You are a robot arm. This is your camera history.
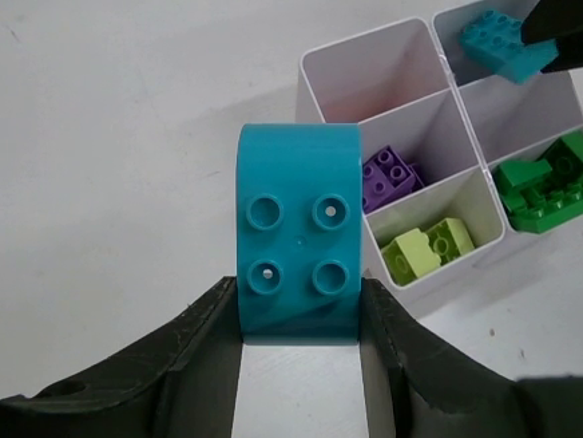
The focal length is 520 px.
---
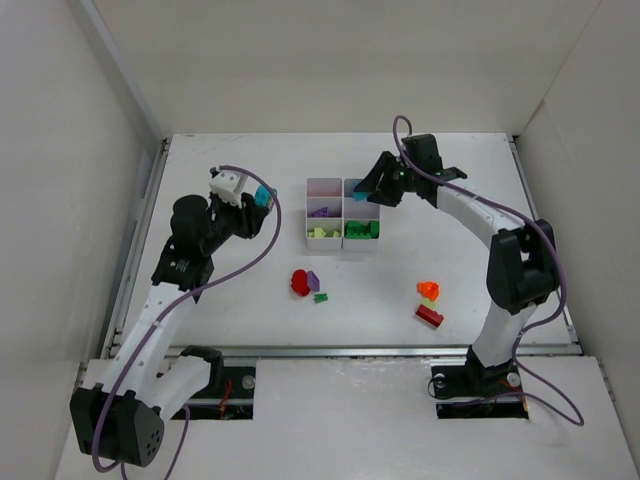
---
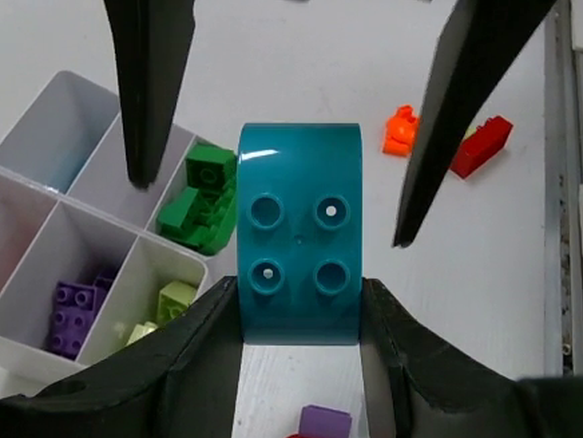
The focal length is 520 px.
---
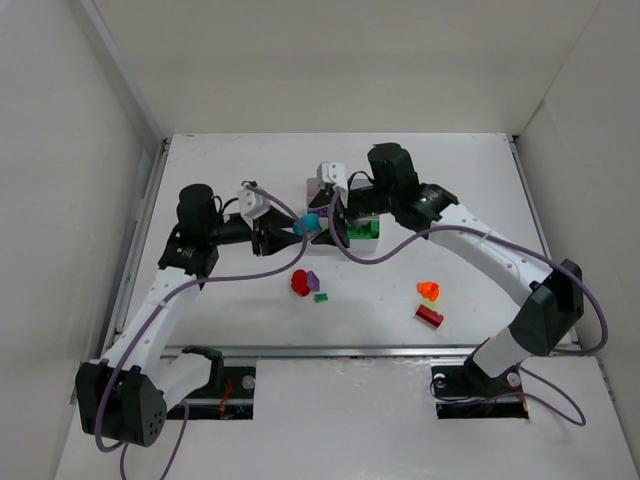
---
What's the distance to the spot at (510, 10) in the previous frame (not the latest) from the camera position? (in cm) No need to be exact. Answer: 12 cm
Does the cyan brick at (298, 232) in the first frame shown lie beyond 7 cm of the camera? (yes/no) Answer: Yes
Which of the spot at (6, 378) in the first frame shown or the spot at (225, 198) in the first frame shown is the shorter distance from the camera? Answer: The spot at (6, 378) in the first frame shown
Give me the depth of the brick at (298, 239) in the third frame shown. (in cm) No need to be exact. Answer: 13 cm
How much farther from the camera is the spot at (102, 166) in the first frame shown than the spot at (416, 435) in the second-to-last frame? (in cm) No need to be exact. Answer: 37 cm
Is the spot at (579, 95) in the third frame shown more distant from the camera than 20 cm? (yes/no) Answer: Yes
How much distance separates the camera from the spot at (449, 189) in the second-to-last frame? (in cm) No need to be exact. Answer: 49 cm
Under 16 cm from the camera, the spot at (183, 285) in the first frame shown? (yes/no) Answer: No
